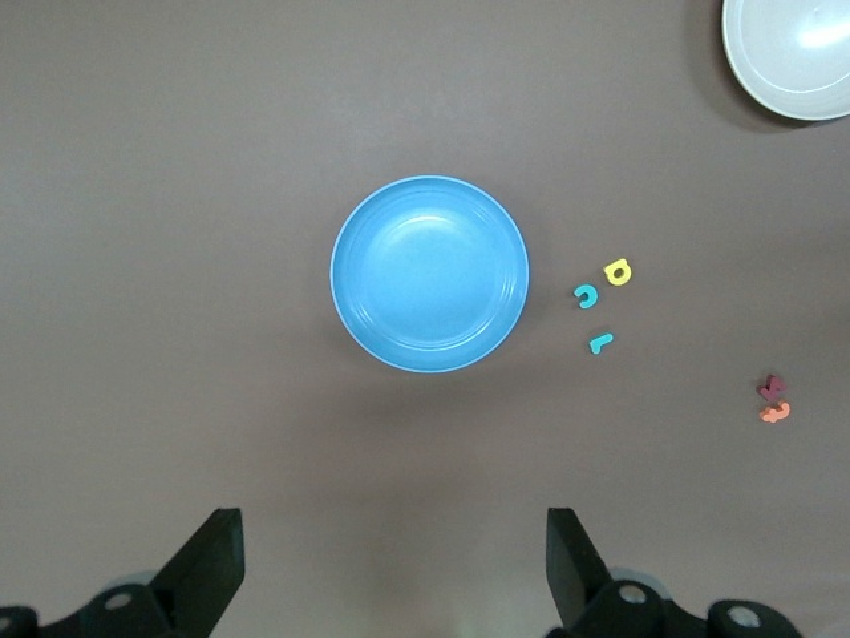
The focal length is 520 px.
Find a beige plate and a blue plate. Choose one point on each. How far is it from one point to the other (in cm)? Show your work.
Beige plate: pixel (797, 52), depth ≈ 48.6 cm
Blue plate: pixel (430, 274), depth ≈ 53.3 cm
Difference in the image plane ≈ 40.5 cm
Depth difference = 53.3 - 48.6 = 4.7 cm
Total distance = sqrt(difference in the image plane^2 + depth difference^2) = sqrt(40.5^2 + 4.7^2) = 40.8 cm
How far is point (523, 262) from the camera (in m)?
0.511
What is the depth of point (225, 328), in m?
0.549
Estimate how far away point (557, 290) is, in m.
0.543
